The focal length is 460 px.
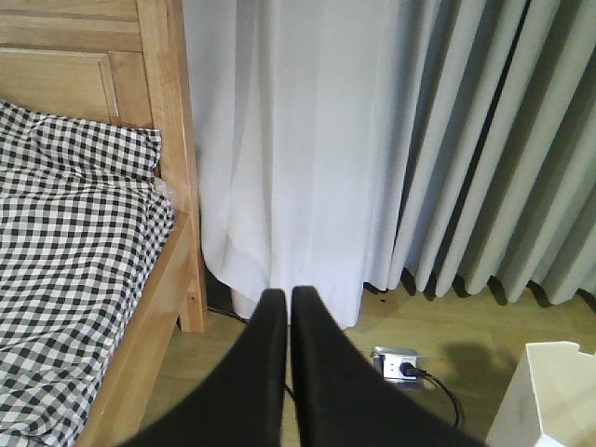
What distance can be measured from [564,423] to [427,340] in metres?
0.535

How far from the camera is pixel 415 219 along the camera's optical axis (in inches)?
48.48

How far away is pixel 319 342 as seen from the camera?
89 millimetres

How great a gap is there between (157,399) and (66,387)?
0.605 meters

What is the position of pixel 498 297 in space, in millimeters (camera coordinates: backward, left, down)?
(-1435, -650, 290)

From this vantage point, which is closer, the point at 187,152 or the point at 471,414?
the point at 187,152

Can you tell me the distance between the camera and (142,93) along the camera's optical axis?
88.7cm

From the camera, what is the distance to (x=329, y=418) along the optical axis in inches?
2.54

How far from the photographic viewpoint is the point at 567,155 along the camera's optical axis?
1.120 metres

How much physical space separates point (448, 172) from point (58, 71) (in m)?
0.909

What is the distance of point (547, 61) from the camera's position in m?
1.029

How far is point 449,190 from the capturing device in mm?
1183

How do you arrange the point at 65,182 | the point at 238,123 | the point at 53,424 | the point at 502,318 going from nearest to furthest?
the point at 53,424
the point at 65,182
the point at 238,123
the point at 502,318

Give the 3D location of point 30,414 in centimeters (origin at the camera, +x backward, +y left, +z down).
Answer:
(-48.9, 27.2, 22.3)

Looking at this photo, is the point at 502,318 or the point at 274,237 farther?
the point at 502,318

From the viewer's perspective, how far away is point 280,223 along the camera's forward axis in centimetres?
105.4

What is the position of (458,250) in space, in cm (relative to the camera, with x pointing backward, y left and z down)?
(-127.4, -46.9, 13.0)

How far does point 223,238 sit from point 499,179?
2.373ft

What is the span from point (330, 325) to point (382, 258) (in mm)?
1260

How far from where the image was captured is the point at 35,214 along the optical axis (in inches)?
29.52

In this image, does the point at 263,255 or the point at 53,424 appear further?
the point at 263,255

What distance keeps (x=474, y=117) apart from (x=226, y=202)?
1.977 ft

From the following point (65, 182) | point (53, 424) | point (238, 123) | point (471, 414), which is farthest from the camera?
point (471, 414)
